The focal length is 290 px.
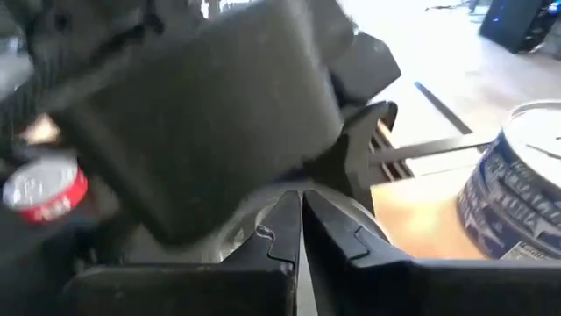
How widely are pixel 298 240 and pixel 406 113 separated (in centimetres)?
197.9

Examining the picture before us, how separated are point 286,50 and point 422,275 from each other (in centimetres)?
5.9

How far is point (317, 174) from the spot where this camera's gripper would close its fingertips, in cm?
4.6

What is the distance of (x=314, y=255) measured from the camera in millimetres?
86

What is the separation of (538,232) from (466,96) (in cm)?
218.6

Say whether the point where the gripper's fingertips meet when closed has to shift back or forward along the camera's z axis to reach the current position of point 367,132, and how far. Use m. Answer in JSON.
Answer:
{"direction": "forward", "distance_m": 0.033}

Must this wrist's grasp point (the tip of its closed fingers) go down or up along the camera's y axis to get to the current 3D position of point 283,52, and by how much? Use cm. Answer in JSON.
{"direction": "up", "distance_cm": 4.6}

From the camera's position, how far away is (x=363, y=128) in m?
0.140

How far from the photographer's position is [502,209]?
0.152m

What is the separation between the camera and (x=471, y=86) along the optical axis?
2023mm

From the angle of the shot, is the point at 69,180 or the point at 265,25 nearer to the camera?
the point at 265,25

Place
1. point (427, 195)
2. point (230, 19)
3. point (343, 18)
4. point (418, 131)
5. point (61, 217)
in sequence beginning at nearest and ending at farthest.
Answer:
point (230, 19) < point (343, 18) < point (427, 195) < point (61, 217) < point (418, 131)

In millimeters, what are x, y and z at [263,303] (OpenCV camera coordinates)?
(-2, 18, 35)

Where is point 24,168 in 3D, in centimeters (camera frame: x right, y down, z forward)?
(-35.0, 1.3, 38.7)

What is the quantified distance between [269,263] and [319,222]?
0.025 m

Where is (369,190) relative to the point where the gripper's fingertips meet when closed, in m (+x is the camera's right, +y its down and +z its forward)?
(0.037, -0.002, 0.040)

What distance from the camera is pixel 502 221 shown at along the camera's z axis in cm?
15.5

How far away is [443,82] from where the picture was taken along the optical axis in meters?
2.090

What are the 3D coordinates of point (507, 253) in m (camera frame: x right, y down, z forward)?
(0.133, 0.055, 0.164)

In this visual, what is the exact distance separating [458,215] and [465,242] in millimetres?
18

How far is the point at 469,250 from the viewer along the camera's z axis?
17.3 cm

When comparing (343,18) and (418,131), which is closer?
(343,18)

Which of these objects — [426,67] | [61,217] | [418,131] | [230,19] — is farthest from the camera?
[426,67]

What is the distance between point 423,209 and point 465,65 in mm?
2581

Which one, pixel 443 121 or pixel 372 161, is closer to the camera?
pixel 372 161

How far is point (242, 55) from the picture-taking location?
7.0cm

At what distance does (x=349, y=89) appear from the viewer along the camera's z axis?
0.410ft
